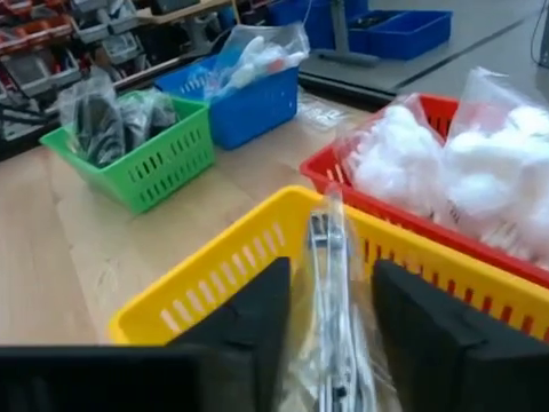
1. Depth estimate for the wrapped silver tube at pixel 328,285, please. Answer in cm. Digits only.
10.6
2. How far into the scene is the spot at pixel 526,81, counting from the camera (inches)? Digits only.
80.9
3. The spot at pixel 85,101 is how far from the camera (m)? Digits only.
0.331
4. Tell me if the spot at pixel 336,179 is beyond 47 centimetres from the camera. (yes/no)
No.
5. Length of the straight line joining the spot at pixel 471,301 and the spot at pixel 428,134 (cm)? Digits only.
10.0
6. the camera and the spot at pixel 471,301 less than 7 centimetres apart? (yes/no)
No.
